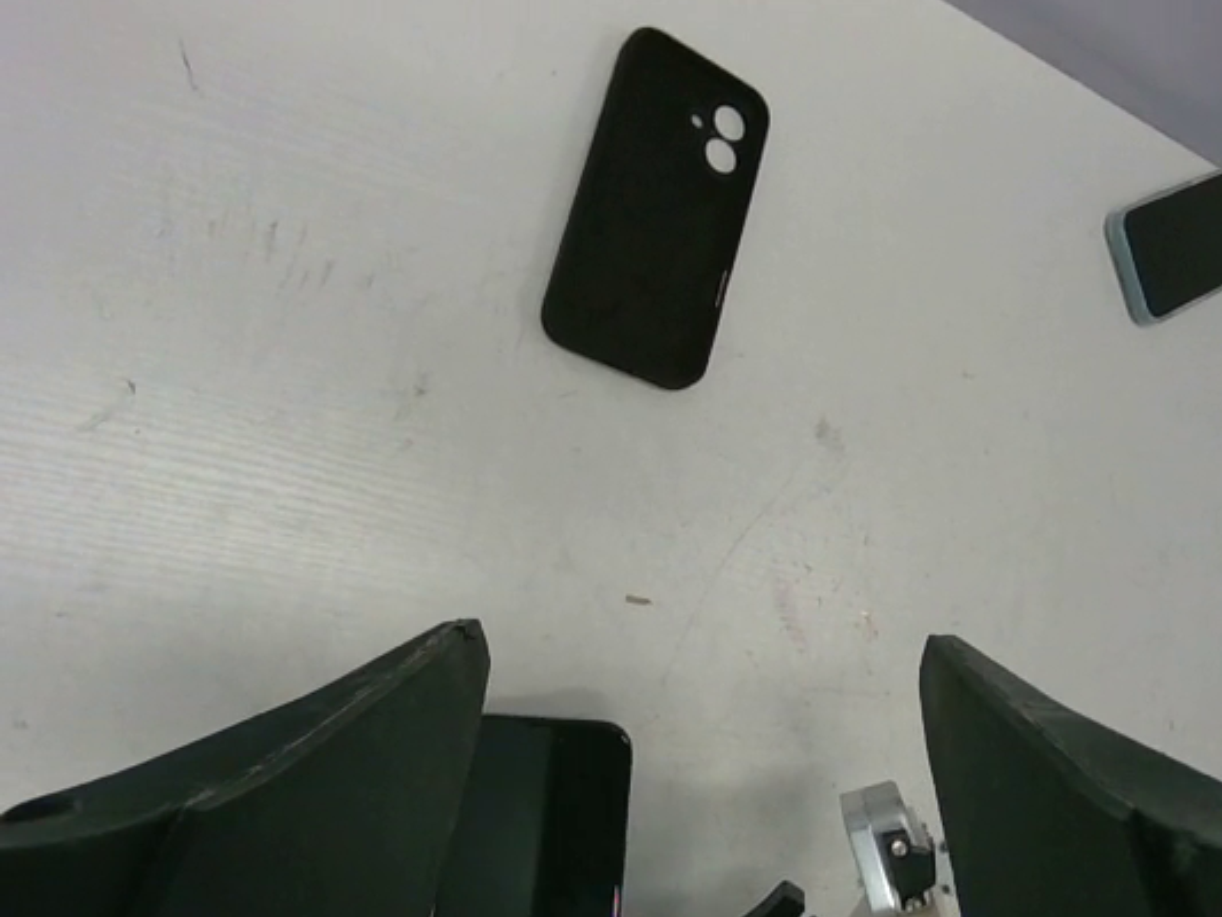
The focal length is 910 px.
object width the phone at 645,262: 78mm
